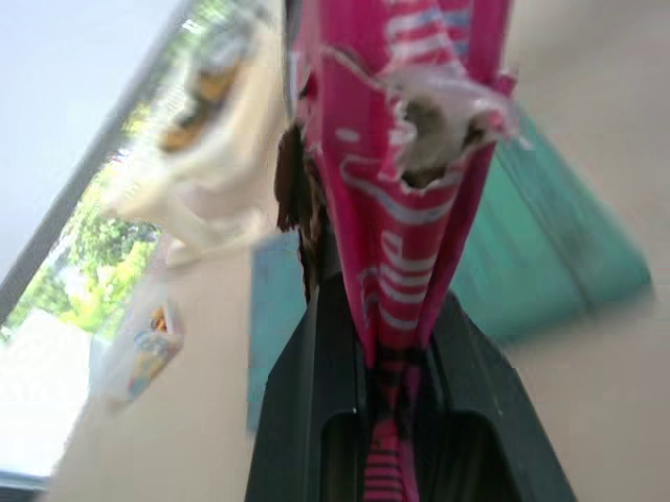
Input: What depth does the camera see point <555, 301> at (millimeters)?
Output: 189 mm.
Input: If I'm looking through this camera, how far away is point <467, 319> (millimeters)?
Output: 70 mm.
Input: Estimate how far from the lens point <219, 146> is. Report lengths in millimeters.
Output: 382 mm.
